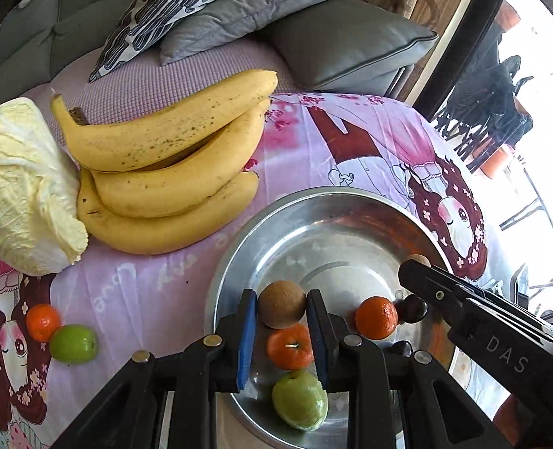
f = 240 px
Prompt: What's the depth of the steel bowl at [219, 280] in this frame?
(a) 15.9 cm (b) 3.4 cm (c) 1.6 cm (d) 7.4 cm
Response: a

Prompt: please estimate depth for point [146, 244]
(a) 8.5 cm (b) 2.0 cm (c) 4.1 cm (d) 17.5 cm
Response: d

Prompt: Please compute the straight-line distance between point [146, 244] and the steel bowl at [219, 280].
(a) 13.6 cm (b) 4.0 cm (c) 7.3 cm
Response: c

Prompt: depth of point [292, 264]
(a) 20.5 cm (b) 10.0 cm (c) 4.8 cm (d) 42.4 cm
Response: a

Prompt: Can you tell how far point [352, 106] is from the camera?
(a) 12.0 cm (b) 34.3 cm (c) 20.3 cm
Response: b

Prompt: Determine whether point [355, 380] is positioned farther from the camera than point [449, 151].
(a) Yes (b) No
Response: b

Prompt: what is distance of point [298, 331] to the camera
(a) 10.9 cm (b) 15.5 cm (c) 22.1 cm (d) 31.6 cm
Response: b

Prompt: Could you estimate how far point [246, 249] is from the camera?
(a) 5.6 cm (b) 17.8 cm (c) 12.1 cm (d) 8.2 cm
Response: b

